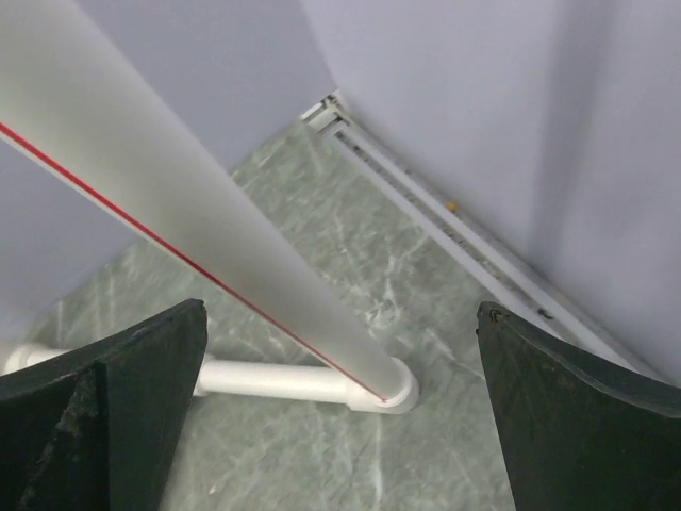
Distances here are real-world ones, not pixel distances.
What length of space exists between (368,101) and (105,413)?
0.427 meters

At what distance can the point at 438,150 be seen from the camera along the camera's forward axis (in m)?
0.401

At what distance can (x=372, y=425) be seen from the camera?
34.3 centimetres

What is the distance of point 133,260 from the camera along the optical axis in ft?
1.617

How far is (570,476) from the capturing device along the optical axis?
8.2 centimetres

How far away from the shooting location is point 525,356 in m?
0.105

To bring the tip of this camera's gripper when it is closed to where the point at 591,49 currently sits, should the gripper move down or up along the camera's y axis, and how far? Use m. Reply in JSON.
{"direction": "up", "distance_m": 0.109}

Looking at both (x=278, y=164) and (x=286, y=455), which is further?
(x=278, y=164)

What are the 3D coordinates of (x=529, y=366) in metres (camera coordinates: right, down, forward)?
(0.043, 0.025, 0.102)

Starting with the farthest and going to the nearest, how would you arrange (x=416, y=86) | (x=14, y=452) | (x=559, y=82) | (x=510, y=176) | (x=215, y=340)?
1. (x=215, y=340)
2. (x=416, y=86)
3. (x=510, y=176)
4. (x=559, y=82)
5. (x=14, y=452)

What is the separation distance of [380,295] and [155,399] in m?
0.287

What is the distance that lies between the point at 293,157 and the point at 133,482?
0.421m

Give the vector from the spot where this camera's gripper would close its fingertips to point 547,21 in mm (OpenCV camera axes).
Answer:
(97, -127, 60)

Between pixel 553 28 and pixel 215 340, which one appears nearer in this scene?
pixel 553 28

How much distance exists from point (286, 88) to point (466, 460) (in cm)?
39.1

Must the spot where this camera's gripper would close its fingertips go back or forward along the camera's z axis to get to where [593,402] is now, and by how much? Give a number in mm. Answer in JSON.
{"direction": "back", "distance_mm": 75}

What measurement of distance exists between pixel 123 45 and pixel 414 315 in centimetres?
32.2

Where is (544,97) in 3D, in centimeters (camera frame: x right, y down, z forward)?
(11.1, -8.6, 24.5)

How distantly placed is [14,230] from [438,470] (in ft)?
1.371

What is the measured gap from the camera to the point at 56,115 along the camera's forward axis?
8.9cm

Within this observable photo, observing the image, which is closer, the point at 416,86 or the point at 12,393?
the point at 12,393

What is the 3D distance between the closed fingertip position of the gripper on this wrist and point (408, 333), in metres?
0.229

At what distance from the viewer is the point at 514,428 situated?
11.2 centimetres

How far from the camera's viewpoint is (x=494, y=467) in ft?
1.003

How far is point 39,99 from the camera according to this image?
0.286ft

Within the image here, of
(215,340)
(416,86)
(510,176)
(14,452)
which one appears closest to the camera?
(14,452)

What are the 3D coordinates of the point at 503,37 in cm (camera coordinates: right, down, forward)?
(8.7, -11.6, 24.1)
